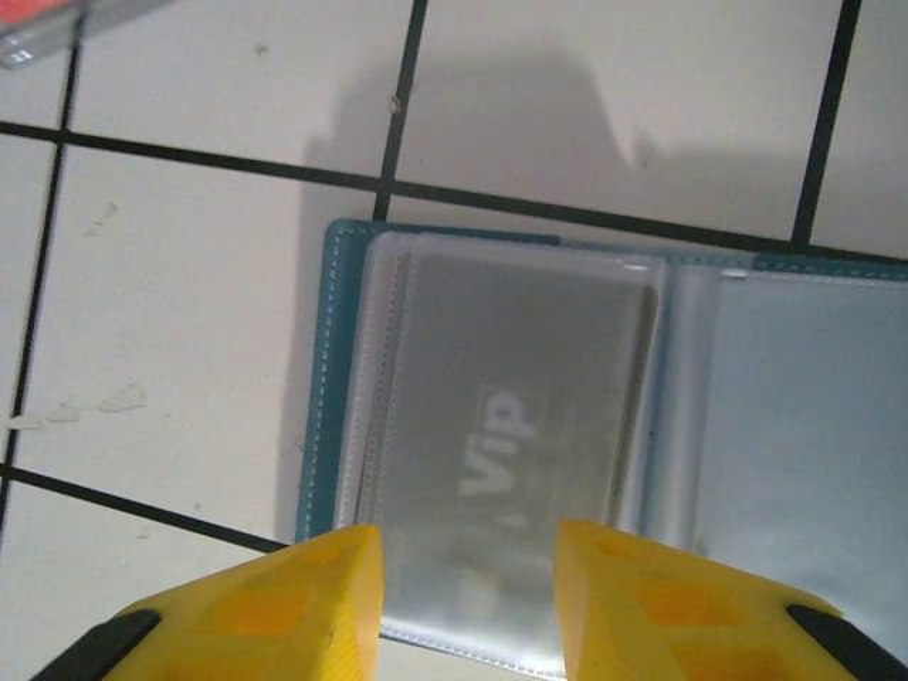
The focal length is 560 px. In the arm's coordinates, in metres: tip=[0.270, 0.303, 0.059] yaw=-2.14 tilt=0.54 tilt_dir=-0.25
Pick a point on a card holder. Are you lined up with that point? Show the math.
Card holder: pixel (610, 440)
Spot straight below the gripper: (493, 503)
Error right in the image ≈ 0.026 m
Error up in the image ≈ 0.014 m
Image right, in the arm's axes = (cos(yaw), sin(yaw)) = (cos(-2.14), sin(-2.14)) = (-0.539, -0.842)
Image up, in the arm's axes = (-sin(yaw), cos(yaw)) = (0.842, -0.539)
Move = error right × image right + error up × image up = 0.026 × (-0.539, -0.842) + 0.014 × (0.842, -0.539) = (-0.002, -0.029) m
Goal = tip + move = (0.270, 0.303) + (-0.002, -0.029) = (0.268, 0.274) m
Length of the move = √((-0.002)² + (-0.029)²) = 0.029 m
Lined up (within 0.02 m)? 0.029 ≥ 0.02, so no
